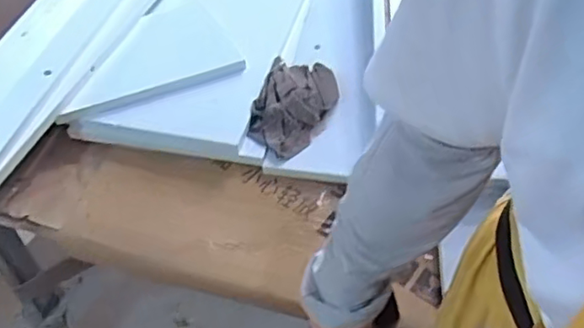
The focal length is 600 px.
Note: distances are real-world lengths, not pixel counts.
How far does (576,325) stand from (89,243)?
650 millimetres

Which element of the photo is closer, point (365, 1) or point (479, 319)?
point (479, 319)

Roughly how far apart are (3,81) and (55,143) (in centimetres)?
11.3

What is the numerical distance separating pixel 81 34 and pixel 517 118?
836 mm

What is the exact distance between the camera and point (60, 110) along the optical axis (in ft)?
2.873

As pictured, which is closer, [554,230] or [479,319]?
[554,230]

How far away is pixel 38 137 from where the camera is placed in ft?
2.746

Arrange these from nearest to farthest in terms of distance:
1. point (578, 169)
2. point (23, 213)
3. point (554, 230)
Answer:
1. point (578, 169)
2. point (554, 230)
3. point (23, 213)

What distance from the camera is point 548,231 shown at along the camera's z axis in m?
0.287

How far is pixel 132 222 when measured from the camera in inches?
31.29

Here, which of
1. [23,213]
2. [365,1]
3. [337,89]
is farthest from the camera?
[365,1]

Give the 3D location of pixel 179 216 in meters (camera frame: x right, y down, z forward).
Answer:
(-0.153, 0.071, 0.808)

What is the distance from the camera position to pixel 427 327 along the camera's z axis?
71.8cm

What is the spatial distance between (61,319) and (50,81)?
54.1 centimetres

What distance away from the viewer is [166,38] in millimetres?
1122

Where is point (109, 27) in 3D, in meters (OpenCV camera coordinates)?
(-0.306, -0.228, 0.999)

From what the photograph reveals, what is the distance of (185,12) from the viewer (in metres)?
1.132

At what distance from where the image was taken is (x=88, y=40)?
96.0 cm

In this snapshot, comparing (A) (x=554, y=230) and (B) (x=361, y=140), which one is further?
(B) (x=361, y=140)

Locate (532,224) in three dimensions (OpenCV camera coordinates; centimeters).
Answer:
(11.9, 3.0, 29.7)

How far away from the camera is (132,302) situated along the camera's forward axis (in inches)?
52.99

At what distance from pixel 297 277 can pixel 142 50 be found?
1.761ft

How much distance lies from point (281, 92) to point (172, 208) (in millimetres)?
242
